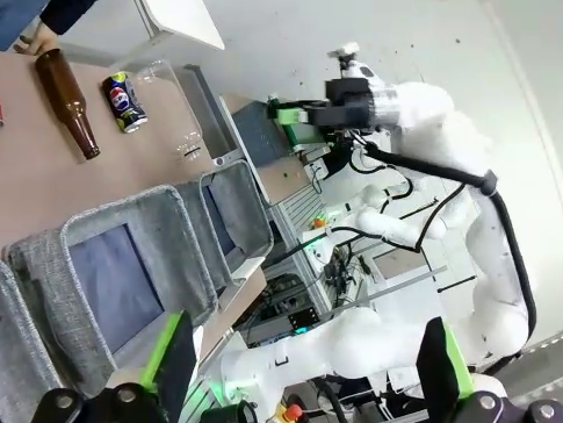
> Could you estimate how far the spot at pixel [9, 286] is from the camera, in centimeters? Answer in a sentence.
Along the camera's viewing axis, the spot at pixel [9, 286] is 31.5 centimeters out.
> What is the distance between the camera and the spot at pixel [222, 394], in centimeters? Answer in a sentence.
From the viewpoint of this photo, the spot at pixel [222, 394] is 85.0 centimeters away.
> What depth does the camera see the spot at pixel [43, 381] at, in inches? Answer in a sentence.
Relative to the camera, the spot at pixel [43, 381] sits at a depth of 12.9 inches.
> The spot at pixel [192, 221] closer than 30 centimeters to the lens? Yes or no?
No.
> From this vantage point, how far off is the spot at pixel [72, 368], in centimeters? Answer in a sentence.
From the viewpoint of this photo, the spot at pixel [72, 368] is 40.8 centimeters away.
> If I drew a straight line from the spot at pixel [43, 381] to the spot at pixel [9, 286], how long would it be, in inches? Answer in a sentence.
distance from the spot at pixel [43, 381] to the spot at pixel [9, 286] is roughly 3.8 inches
